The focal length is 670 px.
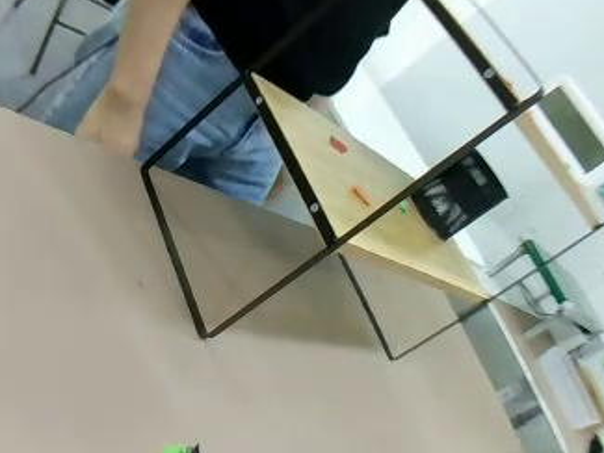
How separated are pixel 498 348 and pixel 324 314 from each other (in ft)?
4.170

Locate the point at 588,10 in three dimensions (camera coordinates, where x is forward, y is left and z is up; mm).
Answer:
(2504, -1184, 888)

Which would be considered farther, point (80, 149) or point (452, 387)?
point (452, 387)

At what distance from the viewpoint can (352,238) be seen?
1.798 feet

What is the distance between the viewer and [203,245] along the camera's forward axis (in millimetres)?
701

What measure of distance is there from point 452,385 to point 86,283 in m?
0.733

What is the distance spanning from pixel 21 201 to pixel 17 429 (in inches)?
8.13

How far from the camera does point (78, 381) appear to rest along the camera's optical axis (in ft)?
1.469

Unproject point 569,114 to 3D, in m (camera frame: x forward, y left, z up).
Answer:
(0.724, -0.307, 0.130)

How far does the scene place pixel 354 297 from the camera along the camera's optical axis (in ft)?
3.139

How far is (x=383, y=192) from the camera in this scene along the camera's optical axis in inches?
28.25

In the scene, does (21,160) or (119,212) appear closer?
(21,160)

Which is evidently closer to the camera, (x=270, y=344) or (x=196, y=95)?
(x=270, y=344)

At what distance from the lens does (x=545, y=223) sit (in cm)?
329.1

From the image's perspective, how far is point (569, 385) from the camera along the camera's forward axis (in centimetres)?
224.4

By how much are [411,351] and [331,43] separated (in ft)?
1.565

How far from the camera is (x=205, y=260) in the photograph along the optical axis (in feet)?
2.246

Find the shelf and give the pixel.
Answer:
(374,195)
